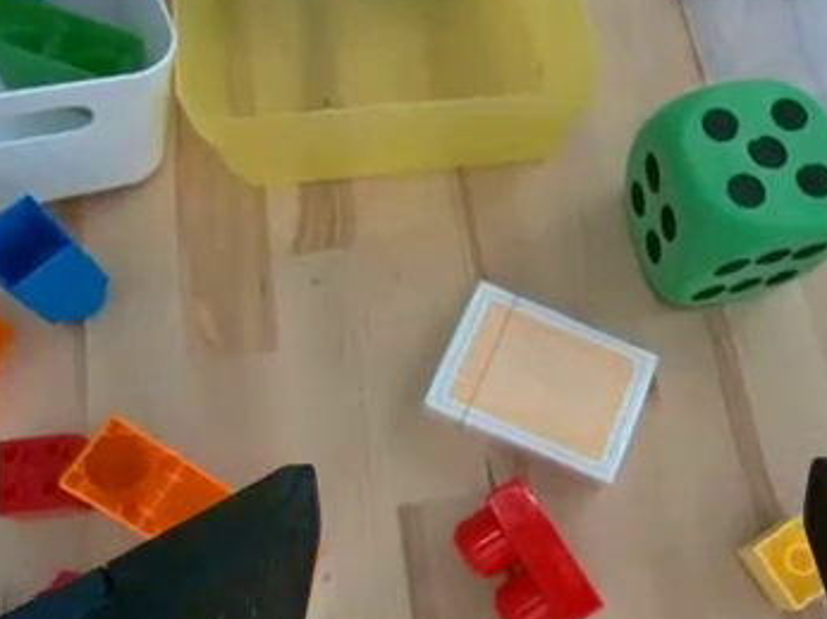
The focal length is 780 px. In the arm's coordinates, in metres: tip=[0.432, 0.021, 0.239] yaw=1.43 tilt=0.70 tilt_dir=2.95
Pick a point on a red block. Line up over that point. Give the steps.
Red block: pixel (507, 541)
Going straight down, the gripper lands at: (510, 599)
Offset right in the picture: about -0.002 m
Offset up in the picture: about 0.023 m
Picture right, in the arm's axes = (cos(yaw), sin(yaw)) = (cos(1.43), sin(1.43)) = (0.140, 0.990)
Picture up, in the arm's axes = (-sin(yaw), cos(yaw)) = (-0.990, 0.140)
Move = offset right * picture right + offset up * picture up = -0.002 * (0.140, 0.990) + 0.023 * (-0.990, 0.140) = (-0.023, 0.001) m
Target = tip + move = (0.432, 0.021) + (-0.023, 0.001) = (0.409, 0.022) m
Distance to move = sqrt((-0.023)^2 + 0.001^2) = 0.023 m
Already lined up (within 0.02 m)? 0.023 >= 0.02, so no
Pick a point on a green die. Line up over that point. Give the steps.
Green die: pixel (742, 187)
Going straight down, the gripper lands at: (510, 599)
Offset right in the picture: about 0.092 m
Offset up in the picture: about 0.162 m
Picture right, in the arm's axes = (cos(yaw), sin(yaw)) = (cos(1.43), sin(1.43)) = (0.140, 0.990)
Picture up, in the arm's axes = (-sin(yaw), cos(yaw)) = (-0.990, 0.140)
Move = offset right * picture right + offset up * picture up = 0.092 * (0.140, 0.990) + 0.162 * (-0.990, 0.140) = (-0.147, 0.114) m
Target = tip + move = (0.432, 0.021) + (-0.147, 0.114) = (0.285, 0.135) m
Distance to move = sqrt((-0.147)^2 + 0.114^2) = 0.186 m
Already lined up (within 0.02 m)? 0.186 >= 0.02, so no
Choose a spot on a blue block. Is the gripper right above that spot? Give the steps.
Blue block: pixel (25, 249)
Going straight down, the gripper lands at: (510, 599)
Offset right in the picture: about -0.205 m
Offset up in the picture: about 0.137 m
Picture right, in the arm's axes = (cos(yaw), sin(yaw)) = (cos(1.43), sin(1.43)) = (0.140, 0.990)
Picture up, in the arm's axes = (-sin(yaw), cos(yaw)) = (-0.990, 0.140)
Move = offset right * picture right + offset up * picture up = -0.205 * (0.140, 0.990) + 0.137 * (-0.990, 0.140) = (-0.164, -0.184) m
Target = tip + move = (0.432, 0.021) + (-0.164, -0.184) = (0.268, -0.163) m
Distance to move = sqrt((-0.164)^2 + (-0.184)^2) = 0.246 m
Lined up (within 0.02 m)? 0.246 >= 0.02, so no
